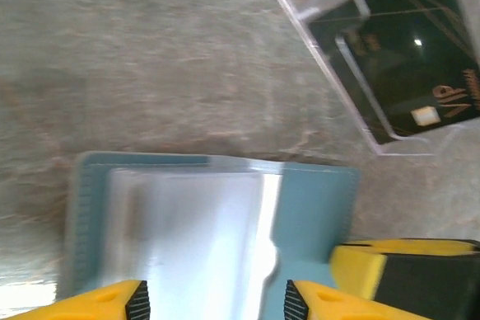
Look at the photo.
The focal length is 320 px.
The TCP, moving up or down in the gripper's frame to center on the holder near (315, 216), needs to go 2.4 centimetres down.
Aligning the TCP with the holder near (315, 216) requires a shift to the right.
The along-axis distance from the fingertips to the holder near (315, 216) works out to 8.0 centimetres.
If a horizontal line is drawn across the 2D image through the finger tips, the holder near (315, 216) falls above it.
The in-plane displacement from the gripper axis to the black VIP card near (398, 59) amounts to 8.3 centimetres to the right and 5.6 centimetres up.
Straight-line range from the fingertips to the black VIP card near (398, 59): 13.4 centimetres.
